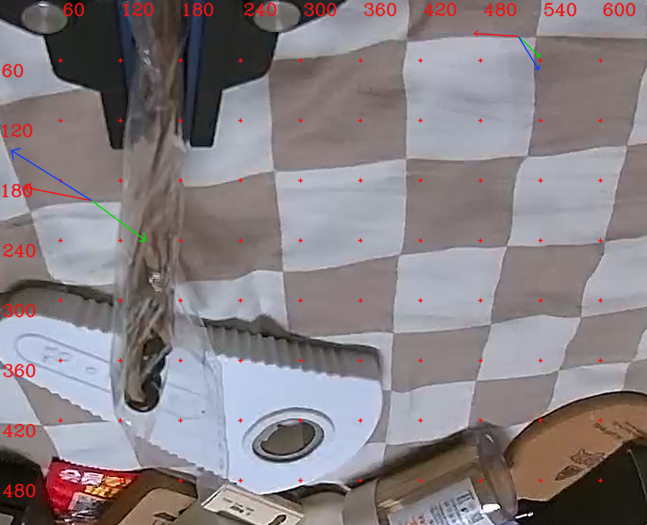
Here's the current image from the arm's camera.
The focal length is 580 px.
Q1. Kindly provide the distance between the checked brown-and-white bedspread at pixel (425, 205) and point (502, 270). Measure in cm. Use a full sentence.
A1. In the real scene, the checked brown-and-white bedspread at pixel (425, 205) and point (502, 270) are separated by 4.3 cm, point to point.

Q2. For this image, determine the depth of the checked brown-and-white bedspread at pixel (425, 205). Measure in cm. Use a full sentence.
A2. In camera coordinates, the checked brown-and-white bedspread at pixel (425, 205) has a depth of 18.2 cm.

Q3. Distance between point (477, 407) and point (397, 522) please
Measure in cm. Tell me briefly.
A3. As the crow flies, point (477, 407) to point (397, 522) is 6.6 cm.

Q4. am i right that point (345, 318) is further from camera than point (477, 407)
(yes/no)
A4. No.

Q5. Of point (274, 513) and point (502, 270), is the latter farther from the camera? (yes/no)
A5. No.

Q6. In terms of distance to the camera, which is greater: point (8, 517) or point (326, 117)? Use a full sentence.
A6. Comparing point (326, 117) and point (8, 517), the more distant object is point (8, 517).

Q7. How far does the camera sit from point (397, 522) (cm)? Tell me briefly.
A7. Point (397, 522) has a depth from the camera of 25.8 cm.

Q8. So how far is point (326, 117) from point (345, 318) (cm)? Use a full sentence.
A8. Measured in 3D, the distance from point (326, 117) to point (345, 318) is 8.0 cm.

